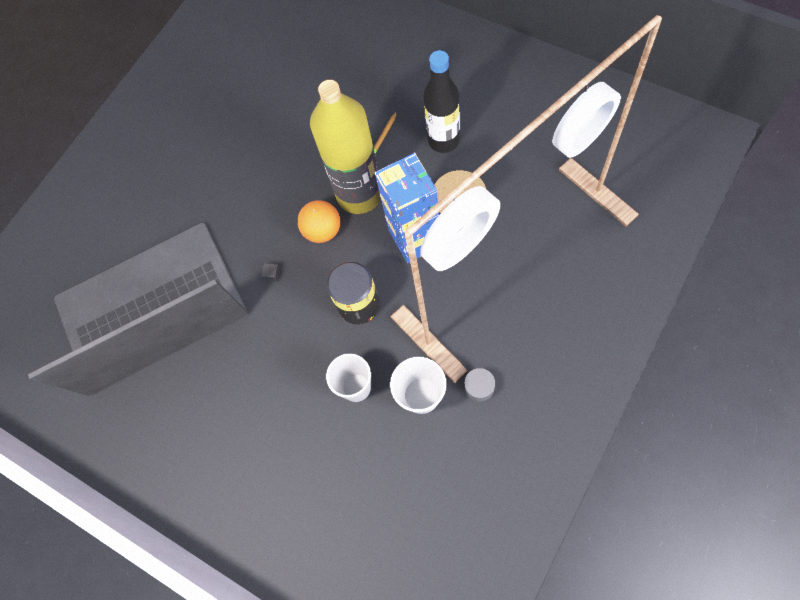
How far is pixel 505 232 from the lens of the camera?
4.169 feet

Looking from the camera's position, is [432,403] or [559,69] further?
[559,69]

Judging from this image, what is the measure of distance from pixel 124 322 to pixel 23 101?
151.1 centimetres

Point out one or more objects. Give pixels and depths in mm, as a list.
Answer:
- box (406, 200): 1076 mm

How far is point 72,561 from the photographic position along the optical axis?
1841 millimetres

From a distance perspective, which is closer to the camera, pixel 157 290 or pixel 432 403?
pixel 432 403

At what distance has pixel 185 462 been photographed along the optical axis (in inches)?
46.46

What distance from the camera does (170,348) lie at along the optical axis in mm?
1217

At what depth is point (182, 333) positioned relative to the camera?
1.183 metres

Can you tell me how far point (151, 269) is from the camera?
50.99 inches

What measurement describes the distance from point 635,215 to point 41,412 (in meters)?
1.084

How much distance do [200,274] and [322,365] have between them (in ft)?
0.928

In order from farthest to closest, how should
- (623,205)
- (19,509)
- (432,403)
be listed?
(19,509) > (623,205) > (432,403)

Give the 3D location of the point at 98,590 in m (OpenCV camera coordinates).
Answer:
(-0.763, 0.736, 1.810)

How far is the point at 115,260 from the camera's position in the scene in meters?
1.322

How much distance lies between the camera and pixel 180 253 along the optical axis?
1301 mm

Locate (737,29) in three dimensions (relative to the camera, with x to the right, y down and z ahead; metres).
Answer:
(0.541, -0.434, 1.147)

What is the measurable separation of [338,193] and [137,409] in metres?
0.506
